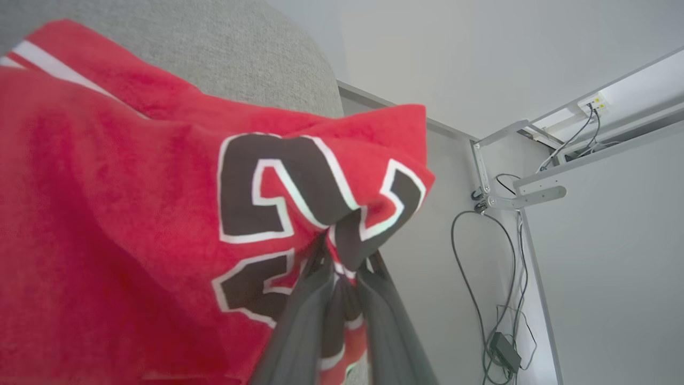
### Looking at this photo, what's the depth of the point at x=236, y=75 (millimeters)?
221

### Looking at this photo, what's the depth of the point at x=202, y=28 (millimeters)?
215

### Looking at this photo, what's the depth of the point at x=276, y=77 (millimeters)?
250

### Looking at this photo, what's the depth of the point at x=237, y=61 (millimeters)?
226

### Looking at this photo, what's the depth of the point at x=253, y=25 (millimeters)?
253

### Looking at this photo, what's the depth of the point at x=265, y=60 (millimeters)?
248

